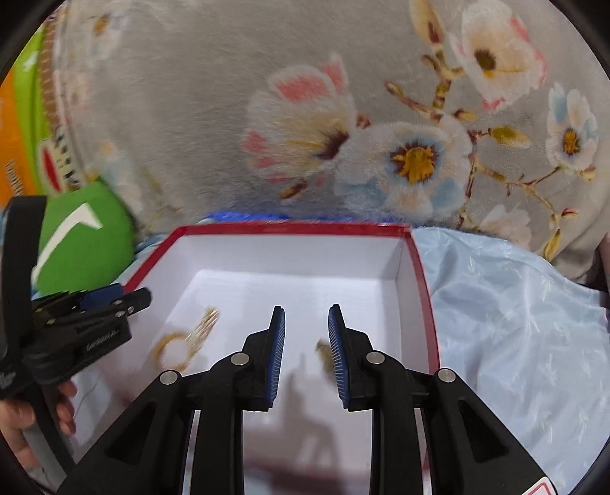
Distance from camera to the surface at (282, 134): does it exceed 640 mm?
no
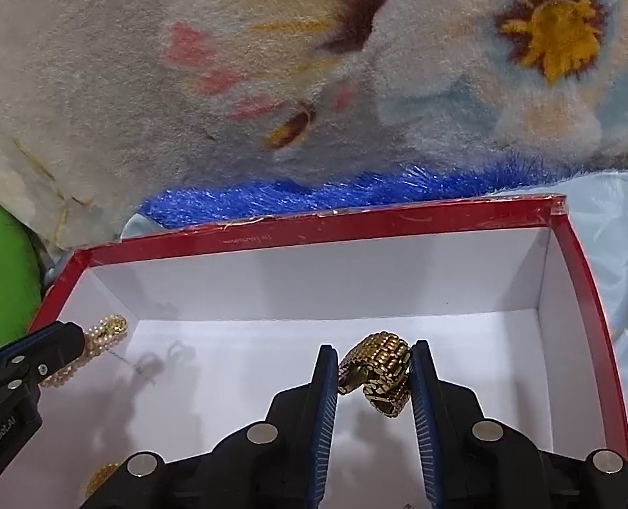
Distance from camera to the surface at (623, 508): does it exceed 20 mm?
yes
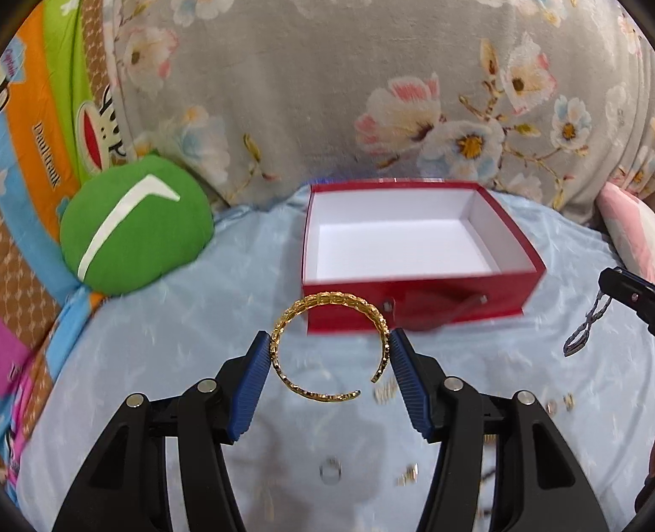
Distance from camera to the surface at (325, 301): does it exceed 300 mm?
no
